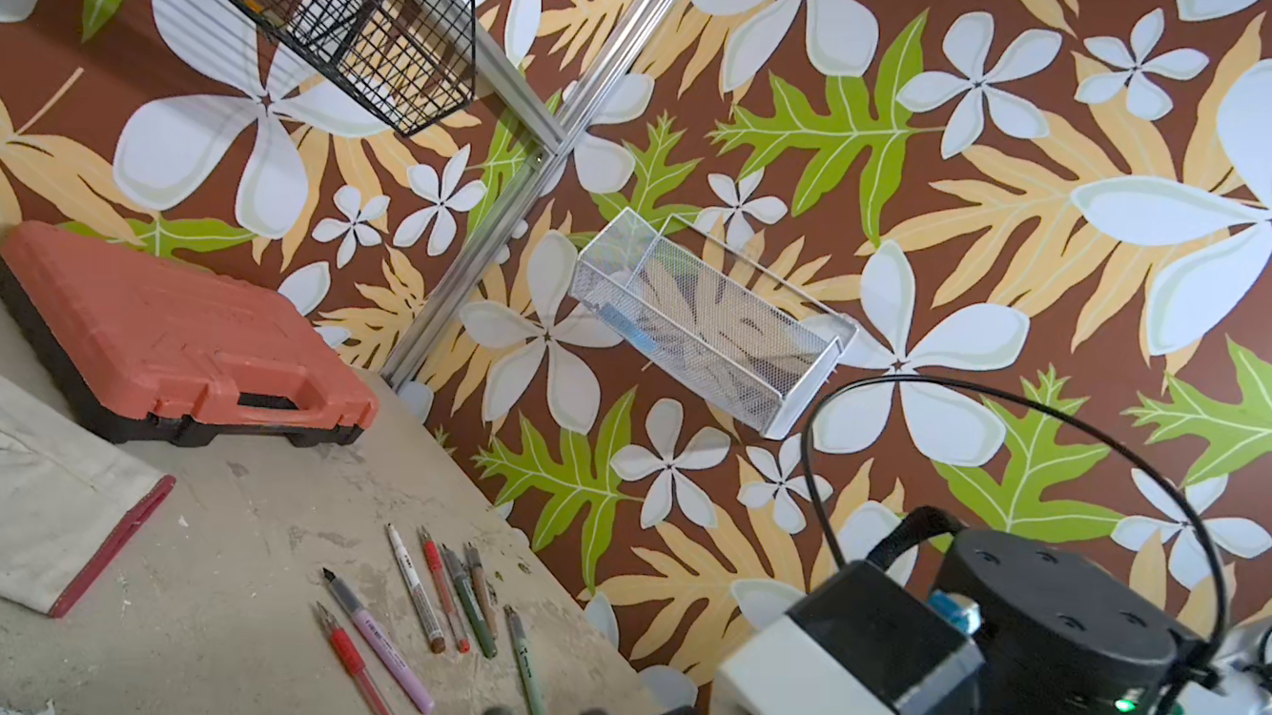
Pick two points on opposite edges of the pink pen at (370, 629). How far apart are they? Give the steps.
True size ≈ 12.2 cm
Opposite edges: (325, 568), (430, 712)
Apparent size = √((430 - 325)² + (712 - 568)²) = 178 px
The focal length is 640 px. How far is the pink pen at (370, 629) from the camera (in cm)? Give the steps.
Depth = focal length · true size / apparent size = 640 · 12.2 / 178 = 43.9 cm
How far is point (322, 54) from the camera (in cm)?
55.2
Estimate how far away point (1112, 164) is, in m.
0.617
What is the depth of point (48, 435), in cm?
37.8
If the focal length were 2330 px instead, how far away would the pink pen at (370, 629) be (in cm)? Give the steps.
Depth = focal length · true size / apparent size = 2330 · 12.2 / 178 = 159.7 cm
